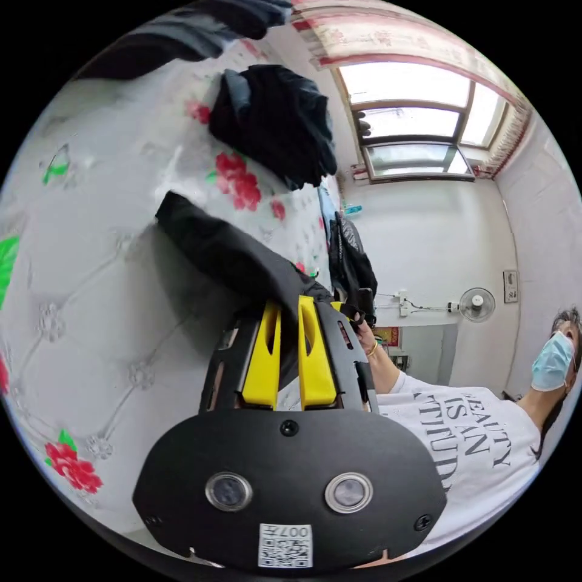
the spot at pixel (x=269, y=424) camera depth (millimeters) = 46
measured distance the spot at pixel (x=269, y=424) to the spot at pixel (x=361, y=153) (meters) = 2.541
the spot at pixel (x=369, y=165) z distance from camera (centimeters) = 171.9
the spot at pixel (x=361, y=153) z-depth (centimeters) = 158.4
